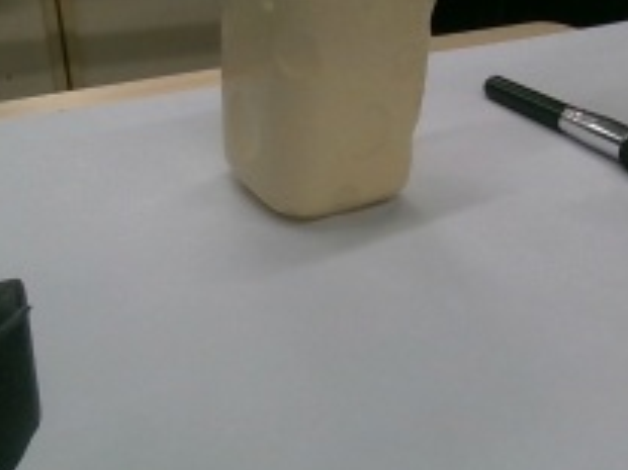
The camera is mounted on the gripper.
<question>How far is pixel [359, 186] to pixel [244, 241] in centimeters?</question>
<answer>6.3 cm</answer>
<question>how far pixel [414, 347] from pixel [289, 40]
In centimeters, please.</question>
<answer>13.4 cm</answer>
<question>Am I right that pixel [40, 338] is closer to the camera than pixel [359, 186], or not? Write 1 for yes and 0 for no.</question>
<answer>1</answer>
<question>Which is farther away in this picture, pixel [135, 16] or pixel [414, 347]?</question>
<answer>pixel [135, 16]</answer>
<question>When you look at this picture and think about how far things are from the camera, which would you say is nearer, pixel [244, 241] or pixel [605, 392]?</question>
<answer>pixel [605, 392]</answer>
